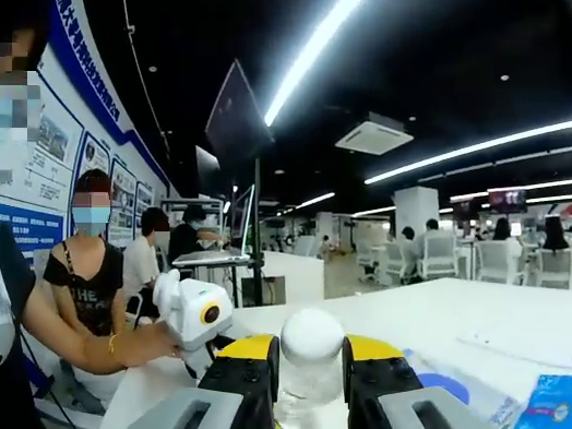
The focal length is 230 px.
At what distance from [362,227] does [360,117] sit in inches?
109.32

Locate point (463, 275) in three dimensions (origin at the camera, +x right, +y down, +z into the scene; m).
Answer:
(2.605, 0.856, 2.601)

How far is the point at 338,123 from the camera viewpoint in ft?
11.238

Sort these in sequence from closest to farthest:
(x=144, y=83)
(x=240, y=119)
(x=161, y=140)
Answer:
(x=240, y=119) < (x=144, y=83) < (x=161, y=140)

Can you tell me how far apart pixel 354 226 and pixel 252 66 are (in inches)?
159.50

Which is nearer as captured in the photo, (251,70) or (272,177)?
(251,70)

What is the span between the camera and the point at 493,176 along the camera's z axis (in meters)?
3.542

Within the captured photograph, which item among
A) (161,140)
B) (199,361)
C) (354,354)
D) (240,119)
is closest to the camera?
(354,354)

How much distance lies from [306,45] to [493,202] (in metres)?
2.912

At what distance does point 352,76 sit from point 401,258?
8.550ft

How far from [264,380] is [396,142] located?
3.951 metres

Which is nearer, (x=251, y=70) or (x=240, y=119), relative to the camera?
(x=240, y=119)

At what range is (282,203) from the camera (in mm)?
5221

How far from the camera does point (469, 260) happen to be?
2.551m

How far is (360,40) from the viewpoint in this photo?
69.19 inches

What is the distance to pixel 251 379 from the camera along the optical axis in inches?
2.58

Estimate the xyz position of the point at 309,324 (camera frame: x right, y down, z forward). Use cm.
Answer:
(1.1, 5.6, 10.8)

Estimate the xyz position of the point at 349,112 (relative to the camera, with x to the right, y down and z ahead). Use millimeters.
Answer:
(902, -1509, 3089)

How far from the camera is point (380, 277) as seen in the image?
3696 mm

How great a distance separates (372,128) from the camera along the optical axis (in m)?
3.032

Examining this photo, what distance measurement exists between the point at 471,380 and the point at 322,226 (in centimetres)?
499.8

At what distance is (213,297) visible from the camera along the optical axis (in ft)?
0.754

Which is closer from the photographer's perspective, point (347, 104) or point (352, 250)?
point (347, 104)
